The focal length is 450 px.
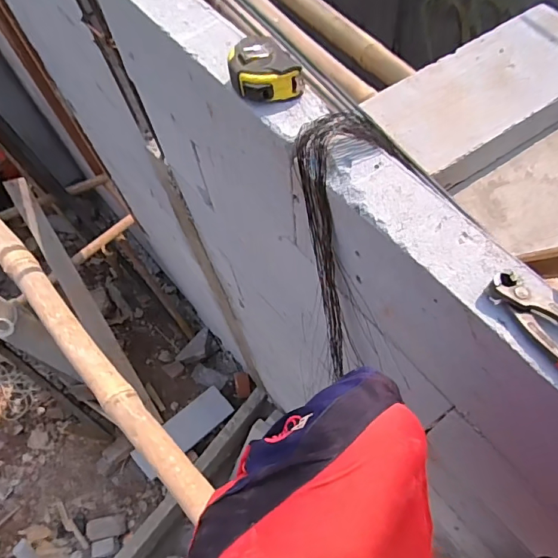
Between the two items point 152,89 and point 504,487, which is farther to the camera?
point 152,89

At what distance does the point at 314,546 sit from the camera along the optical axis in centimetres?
31.9

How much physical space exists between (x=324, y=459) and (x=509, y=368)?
20.2cm

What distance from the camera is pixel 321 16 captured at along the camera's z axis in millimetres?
1298

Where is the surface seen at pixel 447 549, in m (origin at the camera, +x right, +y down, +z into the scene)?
(0.428, 0.686, 1.058)

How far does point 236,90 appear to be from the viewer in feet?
1.849

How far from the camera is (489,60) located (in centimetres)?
88.8

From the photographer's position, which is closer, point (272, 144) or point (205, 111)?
point (272, 144)

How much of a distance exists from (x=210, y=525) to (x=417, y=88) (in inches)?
31.18

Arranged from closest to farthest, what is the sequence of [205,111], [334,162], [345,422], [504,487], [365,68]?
[345,422], [334,162], [504,487], [205,111], [365,68]

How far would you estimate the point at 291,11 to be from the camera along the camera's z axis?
1.337m

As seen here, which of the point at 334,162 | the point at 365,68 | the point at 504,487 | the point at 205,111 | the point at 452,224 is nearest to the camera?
the point at 452,224

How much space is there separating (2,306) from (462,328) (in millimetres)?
2619

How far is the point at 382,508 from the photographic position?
326 millimetres

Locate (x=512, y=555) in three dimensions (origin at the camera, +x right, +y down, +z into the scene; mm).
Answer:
(402, 473, 710)

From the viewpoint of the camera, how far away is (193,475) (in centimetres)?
73.2

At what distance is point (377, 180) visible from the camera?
490 mm

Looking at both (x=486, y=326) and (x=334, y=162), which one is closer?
(x=486, y=326)

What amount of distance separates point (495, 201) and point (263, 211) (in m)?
0.409

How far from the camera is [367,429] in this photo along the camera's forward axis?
33.9 cm

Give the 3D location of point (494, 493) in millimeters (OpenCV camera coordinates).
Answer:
(317, 313, 618)

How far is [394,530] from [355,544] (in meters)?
0.033

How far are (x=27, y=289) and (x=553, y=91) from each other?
107.7cm
